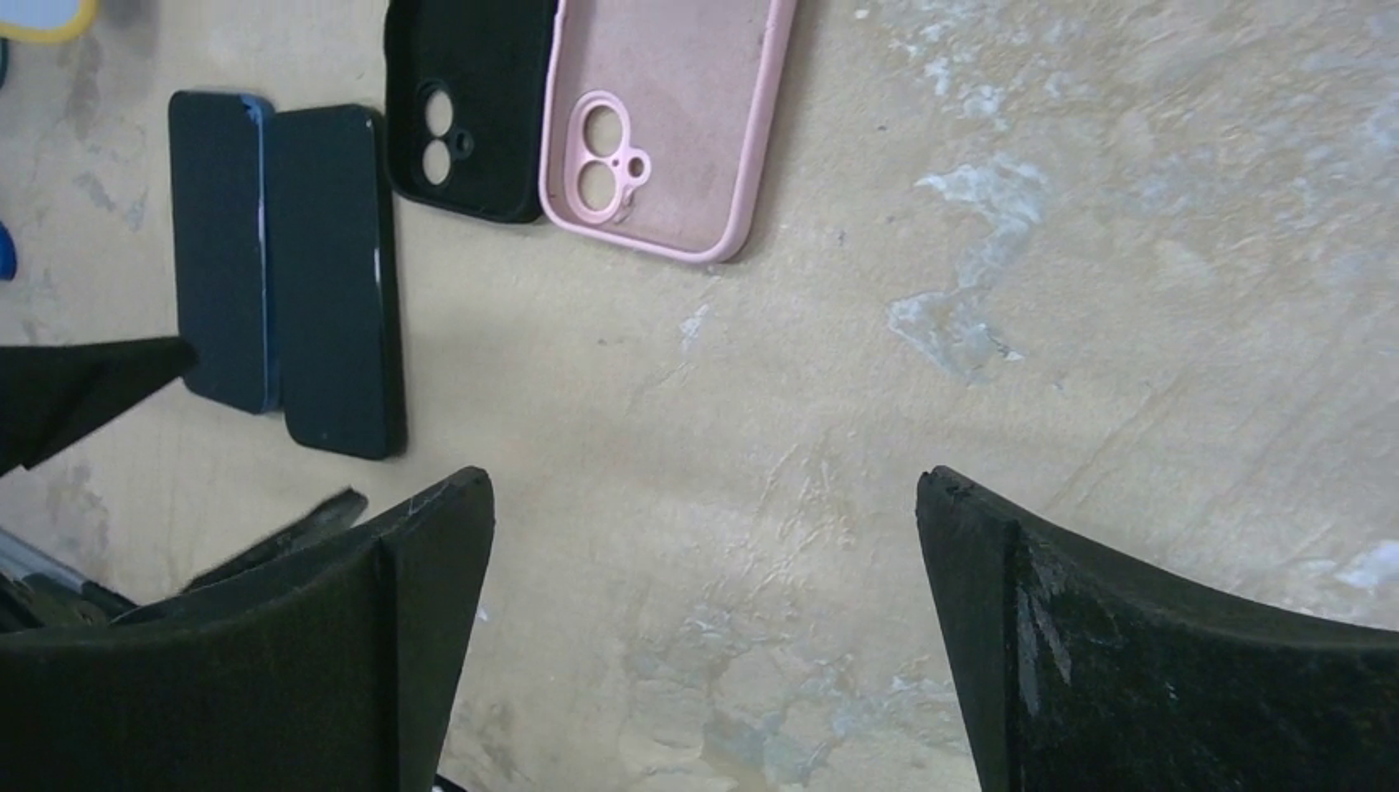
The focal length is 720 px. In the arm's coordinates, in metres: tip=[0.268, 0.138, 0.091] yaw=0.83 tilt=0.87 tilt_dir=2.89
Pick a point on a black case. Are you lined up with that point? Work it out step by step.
Black case: at (464, 45)
Where the gripper would land if lowered vertically: (834, 421)
Error right in the image ≈ -0.137 m
Error up in the image ≈ 0.127 m
Image right, in the arm's axes = (cos(yaw), sin(yaw)) = (cos(0.83), sin(0.83)) = (0.675, 0.738)
Image up, in the arm's axes = (-sin(yaw), cos(yaw)) = (-0.738, 0.675)
Move = error right * image right + error up * image up = -0.137 * (0.675, 0.738) + 0.127 * (-0.738, 0.675) = (-0.186, -0.015) m
New position = tip + move = (0.268, 0.138) + (-0.186, -0.015) = (0.082, 0.123) m
Length of the move = sqrt((-0.186)^2 + (-0.015)^2) = 0.187 m
Lined up (within 0.02 m)? 0.187 >= 0.02, so no
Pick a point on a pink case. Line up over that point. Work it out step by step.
Pink case: at (672, 61)
Where the gripper would land if lowered vertically: (834, 421)
Error right in the image ≈ -0.053 m
Error up in the image ≈ 0.110 m
Image right, in the arm's axes = (cos(yaw), sin(yaw)) = (cos(0.83), sin(0.83)) = (0.675, 0.738)
Image up, in the arm's axes = (-sin(yaw), cos(yaw)) = (-0.738, 0.675)
Move = error right * image right + error up * image up = -0.053 * (0.675, 0.738) + 0.110 * (-0.738, 0.675) = (-0.117, 0.035) m
New position = tip + move = (0.268, 0.138) + (-0.117, 0.035) = (0.151, 0.173) m
Length of the move = sqrt((-0.117)^2 + 0.035^2) = 0.122 m
Lined up to begin with (within 0.02 m)? 0.122 >= 0.02, so no
